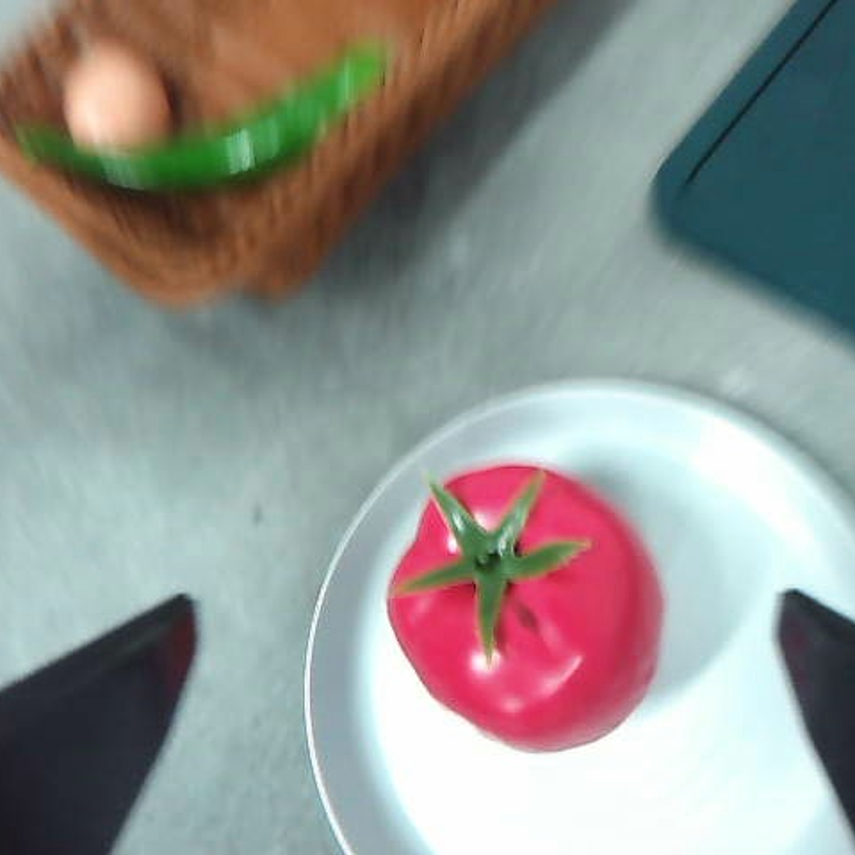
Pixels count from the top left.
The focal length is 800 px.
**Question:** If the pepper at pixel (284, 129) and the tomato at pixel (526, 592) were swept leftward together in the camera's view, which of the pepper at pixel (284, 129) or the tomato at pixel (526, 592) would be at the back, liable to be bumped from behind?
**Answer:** the tomato

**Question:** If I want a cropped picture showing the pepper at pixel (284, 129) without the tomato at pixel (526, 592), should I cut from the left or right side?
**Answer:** right

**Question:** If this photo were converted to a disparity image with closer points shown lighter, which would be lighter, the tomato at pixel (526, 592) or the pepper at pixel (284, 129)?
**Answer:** the tomato

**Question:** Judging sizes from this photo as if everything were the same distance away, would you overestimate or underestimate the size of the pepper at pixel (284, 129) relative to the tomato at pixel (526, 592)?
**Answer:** underestimate

